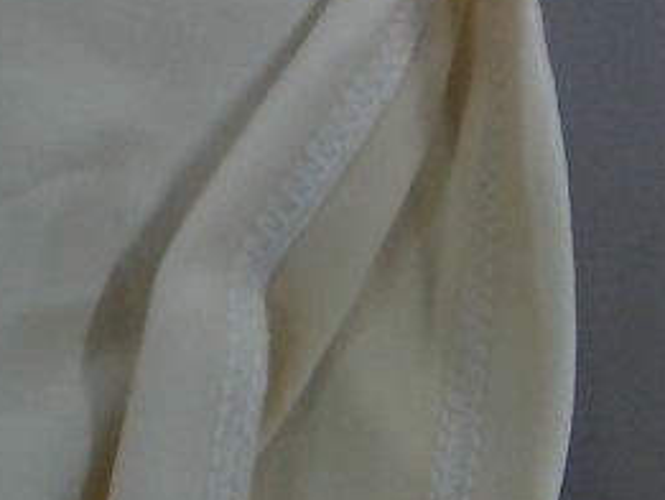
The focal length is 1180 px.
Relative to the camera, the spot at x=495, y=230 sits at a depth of 209 mm.
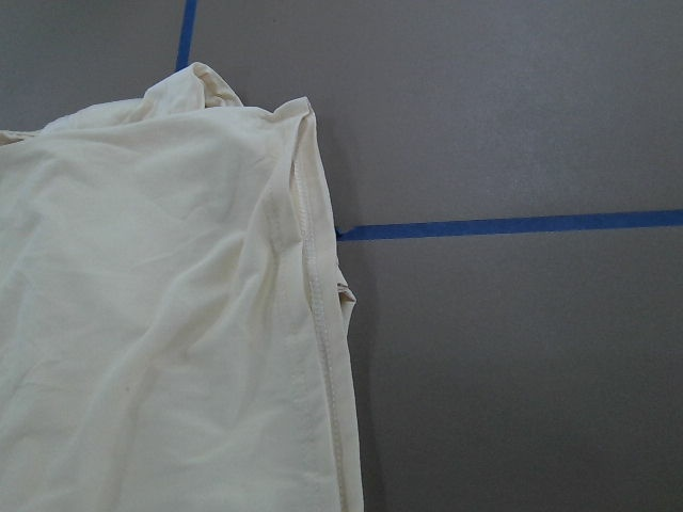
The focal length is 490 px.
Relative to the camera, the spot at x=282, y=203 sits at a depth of 319 mm.
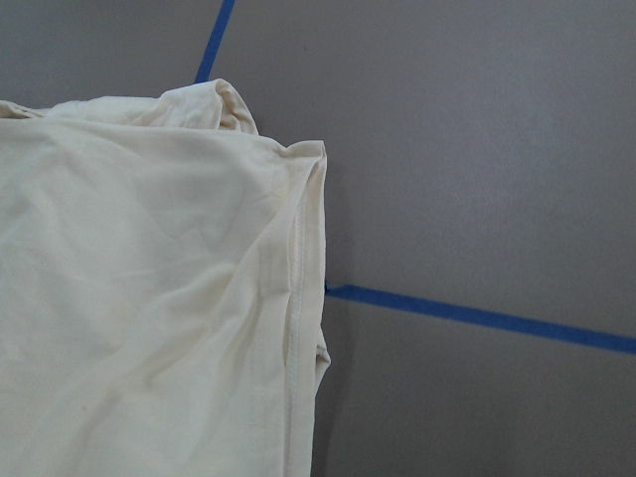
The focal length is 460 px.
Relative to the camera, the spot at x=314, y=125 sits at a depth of 340 mm.
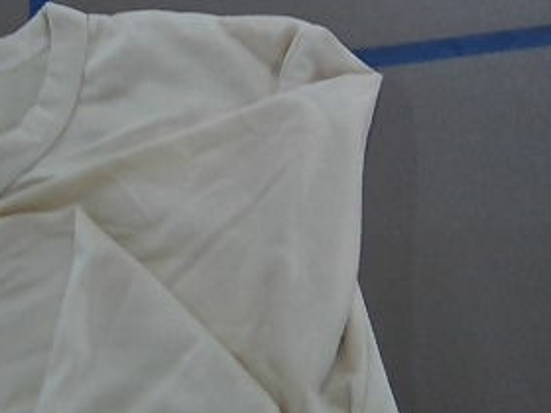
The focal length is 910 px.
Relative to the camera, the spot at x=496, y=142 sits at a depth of 368 mm.
